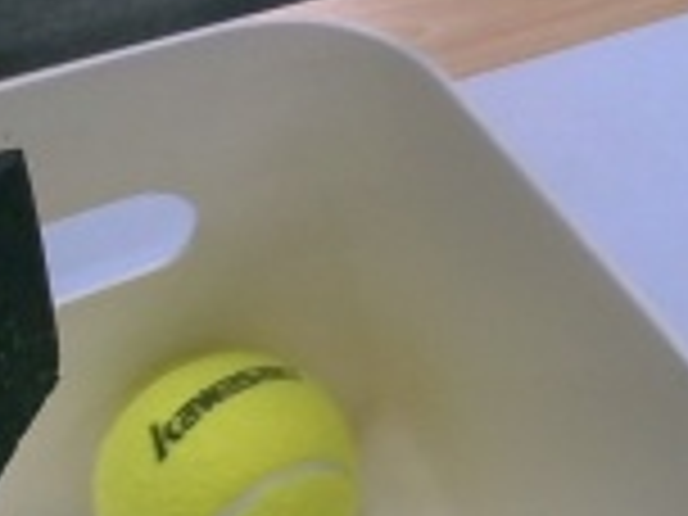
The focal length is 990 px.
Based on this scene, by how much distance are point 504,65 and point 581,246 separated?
29.9cm

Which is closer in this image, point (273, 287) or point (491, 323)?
point (491, 323)

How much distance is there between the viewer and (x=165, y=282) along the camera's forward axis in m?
0.242

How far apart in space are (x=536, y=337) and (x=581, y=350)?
0.016m

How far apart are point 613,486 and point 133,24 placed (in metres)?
1.464

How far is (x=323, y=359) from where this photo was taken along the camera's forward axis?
0.278 metres

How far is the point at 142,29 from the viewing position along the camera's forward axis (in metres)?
1.538

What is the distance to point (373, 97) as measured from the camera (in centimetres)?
20.7

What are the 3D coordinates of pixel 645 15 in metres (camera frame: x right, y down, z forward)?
(0.148, -0.119, 0.472)

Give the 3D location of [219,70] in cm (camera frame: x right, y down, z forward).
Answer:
(-2.5, -3.9, 20.8)

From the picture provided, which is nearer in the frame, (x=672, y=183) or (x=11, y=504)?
(x=11, y=504)

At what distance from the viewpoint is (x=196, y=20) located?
5.080 feet

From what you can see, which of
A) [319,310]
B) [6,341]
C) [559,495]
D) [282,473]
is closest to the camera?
[6,341]

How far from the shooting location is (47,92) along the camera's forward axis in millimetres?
198

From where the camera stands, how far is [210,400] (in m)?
0.242

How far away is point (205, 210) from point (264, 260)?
0.023m

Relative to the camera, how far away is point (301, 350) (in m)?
0.274

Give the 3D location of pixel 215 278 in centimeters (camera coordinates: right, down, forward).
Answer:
(-3.1, 0.5, 24.7)

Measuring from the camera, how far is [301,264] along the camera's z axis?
0.252 m

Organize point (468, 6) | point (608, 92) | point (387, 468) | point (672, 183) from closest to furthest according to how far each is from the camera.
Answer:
1. point (387, 468)
2. point (672, 183)
3. point (608, 92)
4. point (468, 6)

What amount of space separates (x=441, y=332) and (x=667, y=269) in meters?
0.141

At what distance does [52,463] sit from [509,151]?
160 mm

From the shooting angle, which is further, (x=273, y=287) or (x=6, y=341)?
(x=273, y=287)
